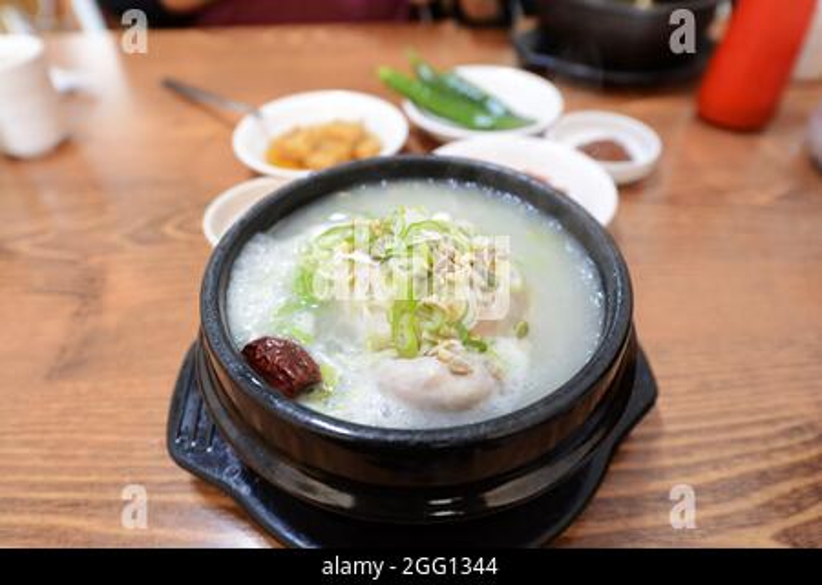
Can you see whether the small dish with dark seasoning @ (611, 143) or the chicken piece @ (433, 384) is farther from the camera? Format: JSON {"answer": "small dish with dark seasoning"}
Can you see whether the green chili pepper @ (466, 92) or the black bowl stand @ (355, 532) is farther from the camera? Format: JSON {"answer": "green chili pepper"}
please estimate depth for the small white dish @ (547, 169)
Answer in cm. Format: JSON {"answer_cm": 57.1}
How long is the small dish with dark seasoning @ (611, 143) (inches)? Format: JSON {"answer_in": 2.7}
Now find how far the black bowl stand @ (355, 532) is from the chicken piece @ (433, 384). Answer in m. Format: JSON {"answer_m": 0.070}
